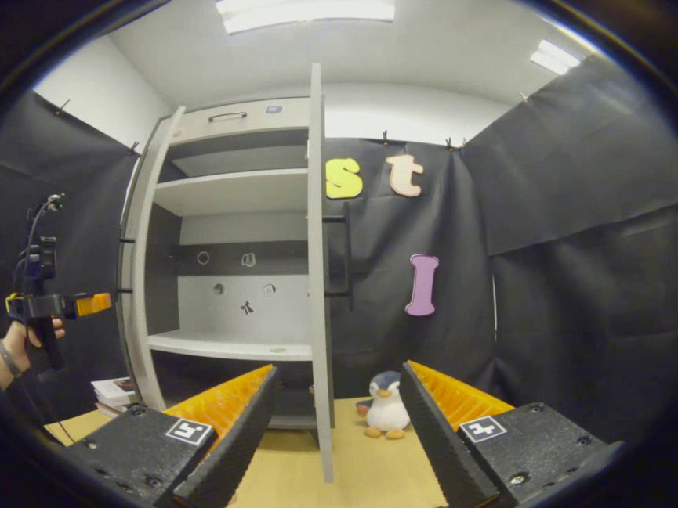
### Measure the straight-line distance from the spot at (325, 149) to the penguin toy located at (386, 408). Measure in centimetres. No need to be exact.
131 centimetres

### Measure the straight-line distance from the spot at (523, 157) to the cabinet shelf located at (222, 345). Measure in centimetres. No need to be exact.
138 centimetres

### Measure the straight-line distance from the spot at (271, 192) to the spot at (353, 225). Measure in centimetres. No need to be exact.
52 centimetres

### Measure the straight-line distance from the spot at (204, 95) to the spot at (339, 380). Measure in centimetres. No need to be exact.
268 centimetres

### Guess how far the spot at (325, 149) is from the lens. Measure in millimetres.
1218 millimetres

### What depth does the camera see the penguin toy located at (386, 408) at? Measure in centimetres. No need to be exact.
59 centimetres

